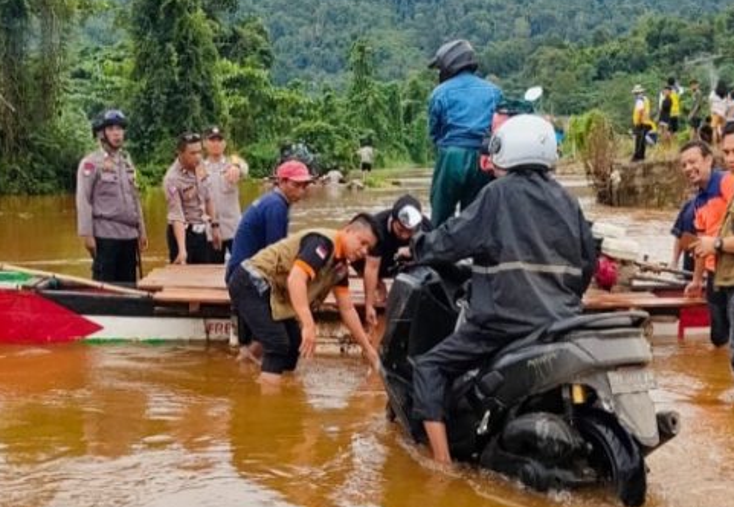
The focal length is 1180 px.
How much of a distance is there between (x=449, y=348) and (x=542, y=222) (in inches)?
28.2

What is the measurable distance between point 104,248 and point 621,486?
5651 millimetres

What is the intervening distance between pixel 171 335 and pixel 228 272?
3.27 ft

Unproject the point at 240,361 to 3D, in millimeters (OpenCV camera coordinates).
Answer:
(-866, 736, 8093)

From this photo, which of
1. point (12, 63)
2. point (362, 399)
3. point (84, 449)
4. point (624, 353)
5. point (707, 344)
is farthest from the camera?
point (12, 63)

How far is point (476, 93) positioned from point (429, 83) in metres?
51.3

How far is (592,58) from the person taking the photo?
2468 inches

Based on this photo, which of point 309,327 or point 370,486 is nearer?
point 370,486

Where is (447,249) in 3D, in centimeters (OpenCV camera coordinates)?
(36, -2, 522)

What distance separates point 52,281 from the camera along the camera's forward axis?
27.8 ft

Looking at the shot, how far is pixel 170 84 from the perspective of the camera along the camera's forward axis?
30.2m

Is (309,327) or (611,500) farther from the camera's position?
(309,327)

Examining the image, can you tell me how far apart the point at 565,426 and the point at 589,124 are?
24546 mm

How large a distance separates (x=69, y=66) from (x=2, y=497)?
24040mm

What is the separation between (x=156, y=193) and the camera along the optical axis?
28.1 m

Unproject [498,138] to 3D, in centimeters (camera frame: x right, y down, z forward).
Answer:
(59, -52, 532)

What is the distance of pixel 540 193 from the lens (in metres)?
5.18

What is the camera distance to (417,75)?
5927 centimetres

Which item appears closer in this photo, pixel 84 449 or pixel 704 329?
pixel 84 449

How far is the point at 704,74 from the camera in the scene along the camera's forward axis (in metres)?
52.4

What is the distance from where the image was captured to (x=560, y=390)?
16.5 ft

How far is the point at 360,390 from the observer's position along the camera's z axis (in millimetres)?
7398

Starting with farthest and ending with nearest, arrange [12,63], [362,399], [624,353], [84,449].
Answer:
[12,63], [362,399], [84,449], [624,353]
